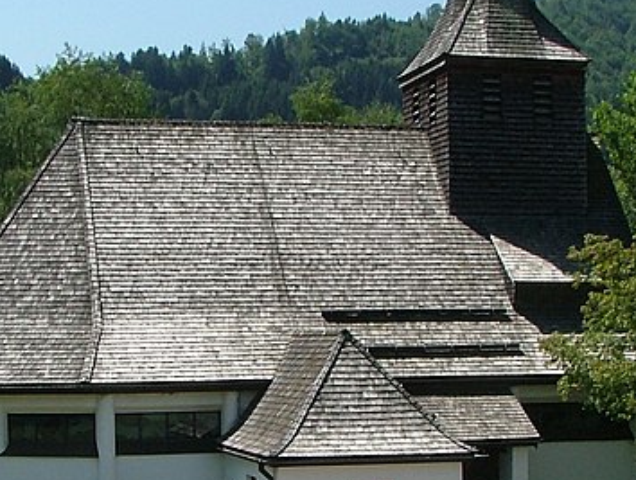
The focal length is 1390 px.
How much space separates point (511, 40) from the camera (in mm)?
36403

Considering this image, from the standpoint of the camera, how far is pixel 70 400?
30.1 meters

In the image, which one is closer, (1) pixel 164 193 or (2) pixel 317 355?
(2) pixel 317 355

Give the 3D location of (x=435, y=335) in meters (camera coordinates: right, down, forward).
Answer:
(2.74, 2.22, 32.44)

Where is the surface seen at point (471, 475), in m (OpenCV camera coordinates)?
(3.48, 5.31, 31.24)

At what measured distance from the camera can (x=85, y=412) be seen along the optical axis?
30098 millimetres

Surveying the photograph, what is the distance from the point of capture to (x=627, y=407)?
29624 mm

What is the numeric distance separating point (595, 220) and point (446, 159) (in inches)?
163

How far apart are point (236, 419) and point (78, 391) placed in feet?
11.5

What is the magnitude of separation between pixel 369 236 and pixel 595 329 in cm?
650

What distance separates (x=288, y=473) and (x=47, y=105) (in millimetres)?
34189

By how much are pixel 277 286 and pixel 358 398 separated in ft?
18.9

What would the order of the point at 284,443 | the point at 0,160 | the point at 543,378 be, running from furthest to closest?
the point at 0,160
the point at 543,378
the point at 284,443

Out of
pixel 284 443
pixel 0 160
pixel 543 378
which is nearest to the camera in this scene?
pixel 284 443

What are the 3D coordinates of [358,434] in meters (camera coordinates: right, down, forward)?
(0.79, 3.81, 27.19)

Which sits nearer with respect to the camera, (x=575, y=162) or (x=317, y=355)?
(x=317, y=355)

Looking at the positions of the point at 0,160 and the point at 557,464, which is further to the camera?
the point at 0,160

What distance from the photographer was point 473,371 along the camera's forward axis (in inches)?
1239

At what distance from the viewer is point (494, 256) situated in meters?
34.6

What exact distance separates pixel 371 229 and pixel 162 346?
668 centimetres

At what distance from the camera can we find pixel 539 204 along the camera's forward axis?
3600 cm

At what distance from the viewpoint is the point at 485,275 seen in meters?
34.1

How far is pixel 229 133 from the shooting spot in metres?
36.5
